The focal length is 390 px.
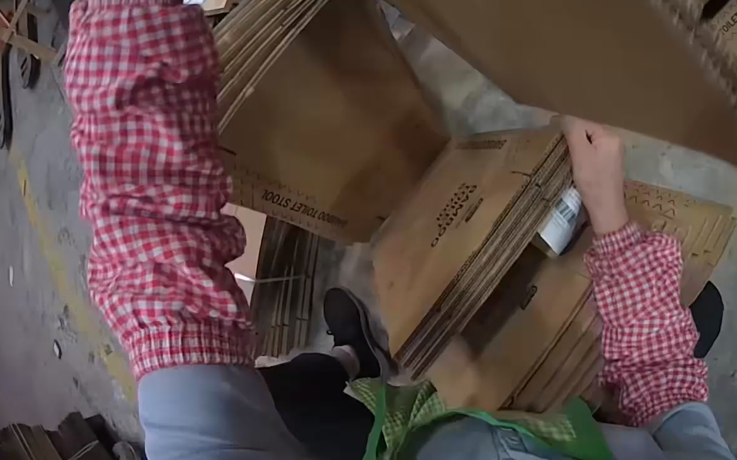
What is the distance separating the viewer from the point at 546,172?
14.44 inches

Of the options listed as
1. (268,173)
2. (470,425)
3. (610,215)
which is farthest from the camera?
(268,173)

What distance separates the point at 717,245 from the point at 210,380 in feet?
1.79

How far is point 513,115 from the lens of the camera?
2.613ft

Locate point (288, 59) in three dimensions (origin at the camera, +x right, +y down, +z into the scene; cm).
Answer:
(-10.9, -20.9, 44.6)

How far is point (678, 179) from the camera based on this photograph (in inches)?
27.54

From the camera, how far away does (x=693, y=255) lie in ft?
1.15

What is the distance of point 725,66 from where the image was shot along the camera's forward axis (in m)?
0.07

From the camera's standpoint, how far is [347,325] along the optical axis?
0.86m

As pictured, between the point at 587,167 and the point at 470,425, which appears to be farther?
the point at 587,167

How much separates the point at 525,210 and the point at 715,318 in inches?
12.81

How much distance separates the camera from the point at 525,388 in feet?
1.35

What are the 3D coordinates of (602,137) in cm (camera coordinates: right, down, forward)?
(23.2, -9.4, 32.9)

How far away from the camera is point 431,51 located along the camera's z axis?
0.82 metres

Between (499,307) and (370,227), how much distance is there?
1.407ft

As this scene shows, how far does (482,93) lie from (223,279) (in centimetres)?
79.2

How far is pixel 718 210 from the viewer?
355 mm

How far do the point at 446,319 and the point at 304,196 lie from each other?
0.35 m

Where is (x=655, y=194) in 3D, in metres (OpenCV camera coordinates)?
(0.417, -0.050, 0.453)

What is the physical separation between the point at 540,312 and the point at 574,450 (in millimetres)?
237

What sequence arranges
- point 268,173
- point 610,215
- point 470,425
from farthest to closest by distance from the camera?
1. point 268,173
2. point 610,215
3. point 470,425

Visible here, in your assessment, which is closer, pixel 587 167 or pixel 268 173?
pixel 587 167
